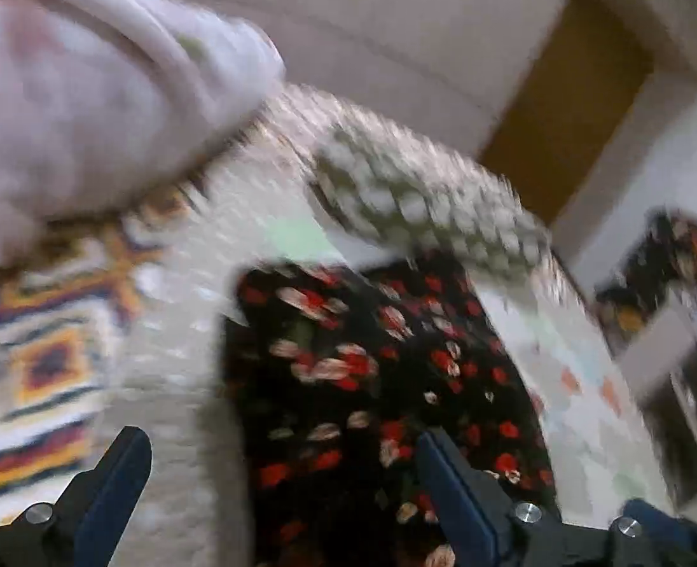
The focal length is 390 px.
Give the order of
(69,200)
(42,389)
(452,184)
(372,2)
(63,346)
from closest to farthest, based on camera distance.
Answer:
(42,389)
(63,346)
(69,200)
(452,184)
(372,2)

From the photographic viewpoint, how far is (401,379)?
0.214m

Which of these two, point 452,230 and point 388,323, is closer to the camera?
point 388,323

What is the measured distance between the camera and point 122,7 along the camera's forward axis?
0.618ft

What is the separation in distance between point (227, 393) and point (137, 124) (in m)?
0.227

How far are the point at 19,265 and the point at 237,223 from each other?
24.0 cm

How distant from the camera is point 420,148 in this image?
1.188 metres

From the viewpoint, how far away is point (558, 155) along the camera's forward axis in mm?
2733

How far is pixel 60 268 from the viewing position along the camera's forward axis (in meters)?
0.267

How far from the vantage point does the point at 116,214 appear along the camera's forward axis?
357 mm

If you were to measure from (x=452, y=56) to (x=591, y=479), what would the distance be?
2.015 m

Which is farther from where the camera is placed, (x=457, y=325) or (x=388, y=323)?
(x=457, y=325)

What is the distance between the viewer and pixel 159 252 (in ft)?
1.113

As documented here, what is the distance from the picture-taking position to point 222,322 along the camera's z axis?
303mm

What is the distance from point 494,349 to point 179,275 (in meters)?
0.268

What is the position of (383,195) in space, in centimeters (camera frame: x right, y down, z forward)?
(4.6, -11.0, 48.1)

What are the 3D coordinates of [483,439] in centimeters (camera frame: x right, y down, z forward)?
(8.5, 9.1, 21.5)

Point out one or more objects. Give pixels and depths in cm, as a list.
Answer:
- spotted pillow (428, 205): 51.7 cm
